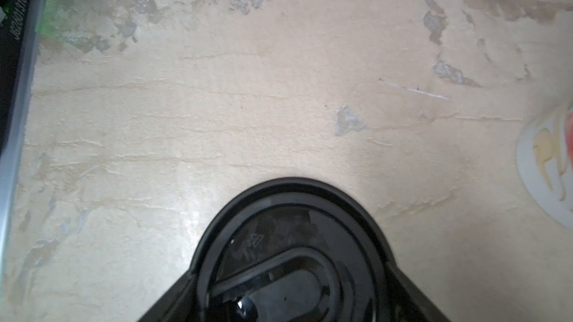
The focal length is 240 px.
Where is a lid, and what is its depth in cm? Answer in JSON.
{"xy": [292, 254], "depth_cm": 9.5}
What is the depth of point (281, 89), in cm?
14.2
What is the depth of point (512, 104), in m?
0.136
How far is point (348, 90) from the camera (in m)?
0.141
